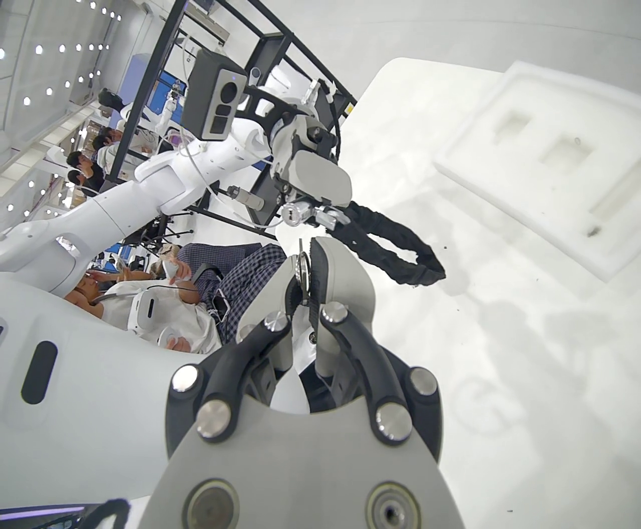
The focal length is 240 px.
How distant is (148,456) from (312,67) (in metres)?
2.509

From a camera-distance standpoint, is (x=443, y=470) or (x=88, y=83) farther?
(x=88, y=83)

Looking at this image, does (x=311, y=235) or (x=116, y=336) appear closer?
(x=116, y=336)

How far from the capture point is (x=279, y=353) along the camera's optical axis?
0.082m

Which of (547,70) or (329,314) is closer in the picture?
(329,314)

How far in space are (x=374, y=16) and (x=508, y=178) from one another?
2086 millimetres

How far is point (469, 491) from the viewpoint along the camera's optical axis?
0.299 meters

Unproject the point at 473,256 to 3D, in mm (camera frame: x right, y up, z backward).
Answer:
(262, -5, -377)

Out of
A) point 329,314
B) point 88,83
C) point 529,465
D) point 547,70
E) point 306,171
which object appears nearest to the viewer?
point 329,314

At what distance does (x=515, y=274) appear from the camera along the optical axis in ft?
1.090

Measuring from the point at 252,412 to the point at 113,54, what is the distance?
6.757 m

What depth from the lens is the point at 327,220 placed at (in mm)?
184

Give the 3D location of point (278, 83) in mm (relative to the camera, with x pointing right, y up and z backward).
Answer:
(-44, 225, -312)

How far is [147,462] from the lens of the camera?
270 mm

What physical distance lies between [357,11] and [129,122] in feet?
6.816

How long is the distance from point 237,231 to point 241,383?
98.30 inches

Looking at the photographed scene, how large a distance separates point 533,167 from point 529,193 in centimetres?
4.1

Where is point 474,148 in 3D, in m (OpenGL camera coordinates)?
(0.271, 0.174, -0.382)

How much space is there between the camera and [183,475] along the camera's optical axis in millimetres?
47

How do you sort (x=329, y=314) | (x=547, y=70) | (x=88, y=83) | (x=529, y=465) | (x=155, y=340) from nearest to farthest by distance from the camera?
(x=329, y=314) < (x=529, y=465) < (x=547, y=70) < (x=155, y=340) < (x=88, y=83)

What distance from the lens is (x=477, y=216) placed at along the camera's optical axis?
38.6cm

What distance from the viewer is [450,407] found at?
34.7 centimetres

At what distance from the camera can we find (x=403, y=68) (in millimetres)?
559
